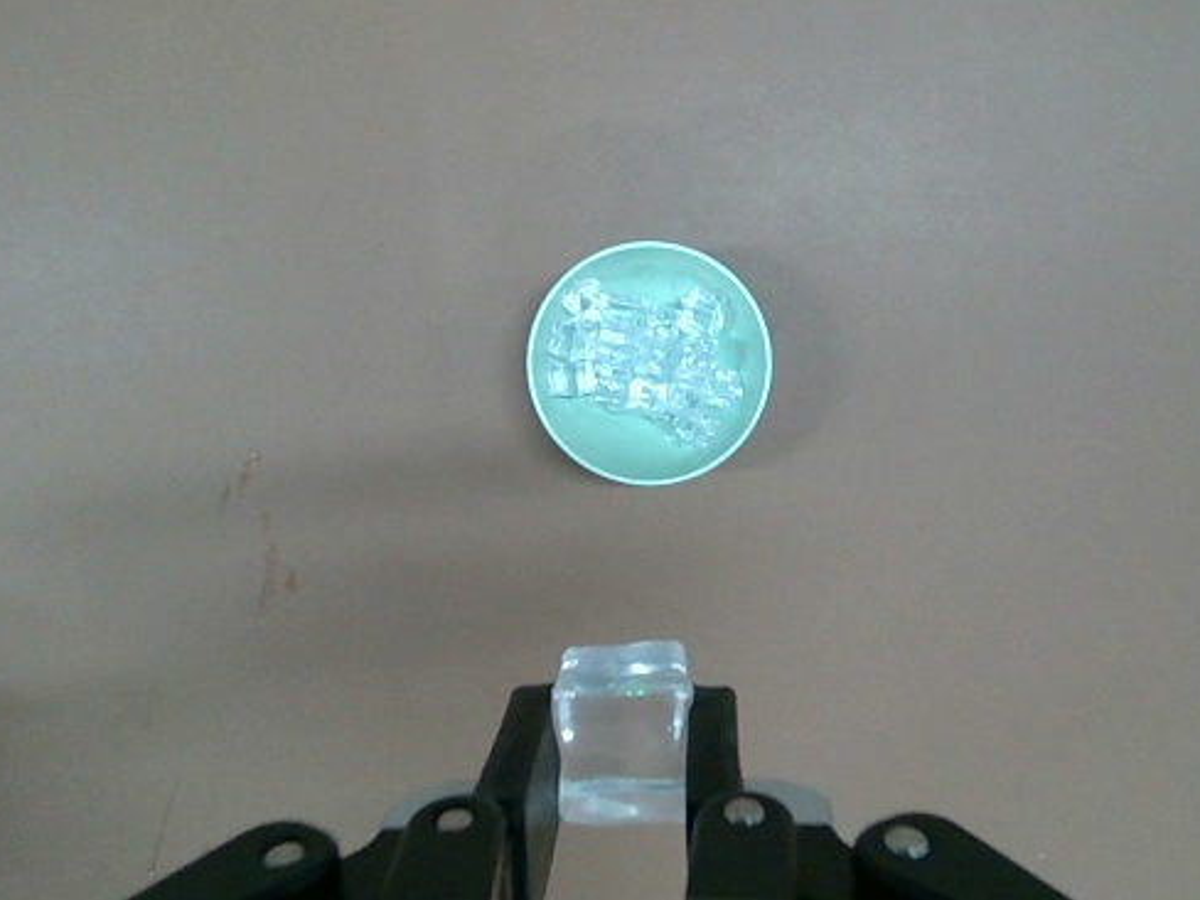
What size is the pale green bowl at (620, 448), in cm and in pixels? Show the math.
Real size ≈ 13.5 cm
Edges: (563, 450), (733, 279)
Apparent size = sqrt((733 - 563)^2 + (450 - 279)^2) = 241 px
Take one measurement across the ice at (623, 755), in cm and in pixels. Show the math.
Real size ≈ 2.8 cm
Edges: (623, 645), (623, 822)
Apparent size = 822 - 645 = 177 px
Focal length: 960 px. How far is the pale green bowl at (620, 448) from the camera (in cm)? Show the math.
Distance = focal length * real size / apparent size = 960 * 13.5 / 241 = 53.8 cm
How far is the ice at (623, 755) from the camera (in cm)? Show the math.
Distance = focal length * real size / apparent size = 960 * 2.8 / 177 = 15.2 cm
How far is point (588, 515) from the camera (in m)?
0.585
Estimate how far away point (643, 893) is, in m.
0.615
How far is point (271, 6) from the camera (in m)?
0.550
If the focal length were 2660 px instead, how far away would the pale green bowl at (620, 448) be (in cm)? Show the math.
Distance = focal length * real size / apparent size = 2660 * 13.5 / 241 = 149.0 cm
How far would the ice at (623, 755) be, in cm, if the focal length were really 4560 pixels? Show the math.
Distance = focal length * real size / apparent size = 4560 * 2.8 / 177 = 72.1 cm
